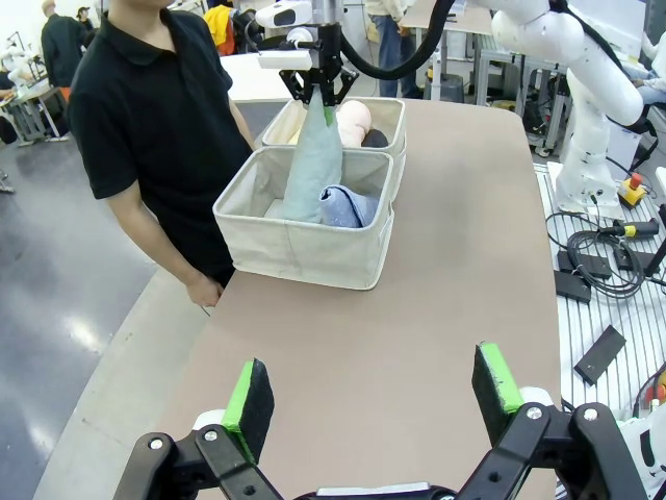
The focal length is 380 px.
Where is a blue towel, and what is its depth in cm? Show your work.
Location: (346, 208)
Edges: (340, 226), (352, 191)
Size in the image = sqrt((352 - 340)^2 + (226 - 191)^2) = 37 px
True size ≈ 5.7 cm
Distance = focal length * true size / size in the image = 380 * 5.7 / 37 = 58.5 cm
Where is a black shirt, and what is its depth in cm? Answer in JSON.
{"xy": [151, 120], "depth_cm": 63.0}
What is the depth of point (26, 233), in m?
2.421
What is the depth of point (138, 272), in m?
1.973
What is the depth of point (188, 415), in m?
0.517
